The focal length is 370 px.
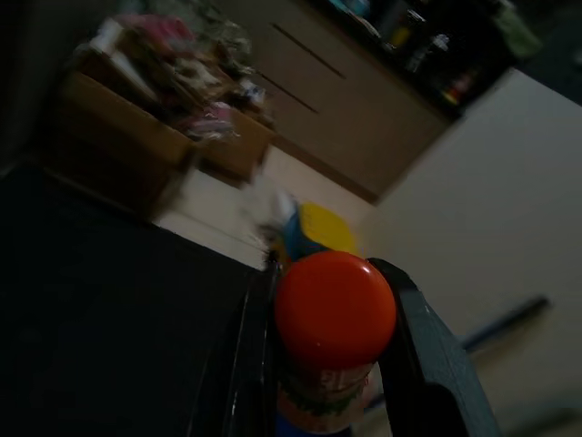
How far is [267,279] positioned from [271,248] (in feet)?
4.106

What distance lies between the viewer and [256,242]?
1.351m

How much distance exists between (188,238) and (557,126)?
101.9 cm

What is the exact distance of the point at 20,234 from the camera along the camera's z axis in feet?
2.863

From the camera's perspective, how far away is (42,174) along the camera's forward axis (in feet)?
3.285

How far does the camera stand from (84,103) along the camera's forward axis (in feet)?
2.983

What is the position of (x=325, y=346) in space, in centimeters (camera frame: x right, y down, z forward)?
(0.6, 2.5, 7.0)

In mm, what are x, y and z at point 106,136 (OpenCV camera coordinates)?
(-479, -202, 953)

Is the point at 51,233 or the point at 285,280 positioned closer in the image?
the point at 285,280

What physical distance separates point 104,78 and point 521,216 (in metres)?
1.035

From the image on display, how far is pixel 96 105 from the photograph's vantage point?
3.003ft

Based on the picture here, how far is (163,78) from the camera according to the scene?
0.987 meters

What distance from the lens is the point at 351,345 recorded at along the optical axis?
2.76 inches

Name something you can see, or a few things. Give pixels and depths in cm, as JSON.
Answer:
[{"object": "orange cap", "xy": [335, 309], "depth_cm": 7.3}]

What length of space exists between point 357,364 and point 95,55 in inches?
41.58

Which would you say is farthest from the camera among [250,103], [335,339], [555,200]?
[250,103]

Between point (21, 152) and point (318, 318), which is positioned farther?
point (21, 152)

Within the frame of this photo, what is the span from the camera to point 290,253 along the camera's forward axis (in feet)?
3.852
